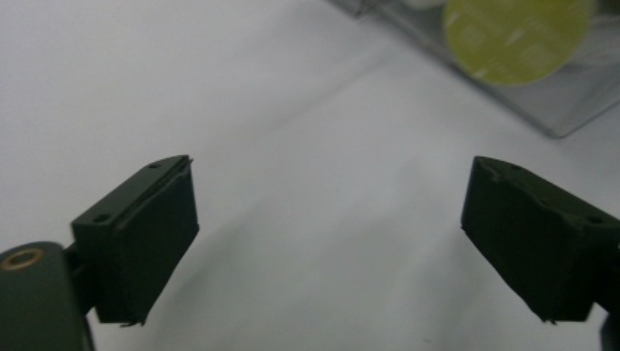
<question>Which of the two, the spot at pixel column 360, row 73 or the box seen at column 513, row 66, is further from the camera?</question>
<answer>The spot at pixel column 360, row 73.</answer>
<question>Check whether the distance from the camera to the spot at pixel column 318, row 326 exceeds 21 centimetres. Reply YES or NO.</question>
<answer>NO.</answer>
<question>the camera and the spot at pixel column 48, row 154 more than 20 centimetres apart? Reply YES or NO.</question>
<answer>NO.</answer>
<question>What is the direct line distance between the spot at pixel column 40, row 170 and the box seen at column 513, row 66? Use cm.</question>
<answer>About 20.0 centimetres.</answer>
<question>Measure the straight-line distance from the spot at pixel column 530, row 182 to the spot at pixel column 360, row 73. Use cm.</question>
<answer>About 9.9 centimetres.</answer>
